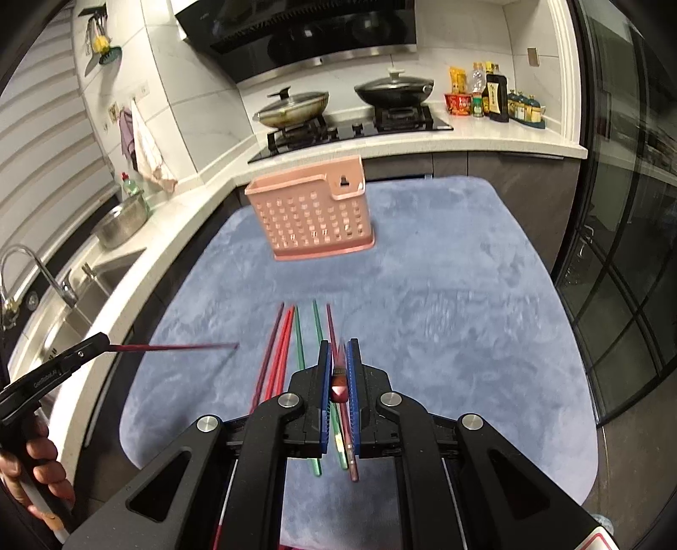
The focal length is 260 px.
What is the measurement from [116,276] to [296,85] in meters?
1.152

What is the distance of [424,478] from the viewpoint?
0.043 meters

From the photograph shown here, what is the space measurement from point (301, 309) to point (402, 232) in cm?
22.4

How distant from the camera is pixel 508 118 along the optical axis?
0.760 metres

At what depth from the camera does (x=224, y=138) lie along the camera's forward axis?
3.156 feet

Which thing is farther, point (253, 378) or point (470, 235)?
point (470, 235)

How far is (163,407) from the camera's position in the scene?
30.2 cm

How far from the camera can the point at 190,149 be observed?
75.4 cm

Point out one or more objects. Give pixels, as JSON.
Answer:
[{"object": "gas hob", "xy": [350, 126]}, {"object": "range hood", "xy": [305, 38]}]

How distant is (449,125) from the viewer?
74.2 cm

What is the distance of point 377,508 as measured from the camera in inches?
7.02

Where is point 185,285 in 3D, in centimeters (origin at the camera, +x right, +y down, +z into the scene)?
(-33.6, 0.1, 50.2)

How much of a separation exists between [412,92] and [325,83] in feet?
1.741

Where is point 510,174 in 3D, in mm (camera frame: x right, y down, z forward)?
(580, -375, 699)

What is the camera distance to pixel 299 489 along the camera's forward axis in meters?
0.206

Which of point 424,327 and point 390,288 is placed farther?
point 390,288

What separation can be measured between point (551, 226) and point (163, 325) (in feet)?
4.292

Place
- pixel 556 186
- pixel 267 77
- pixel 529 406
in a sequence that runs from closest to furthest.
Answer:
pixel 529 406 < pixel 556 186 < pixel 267 77
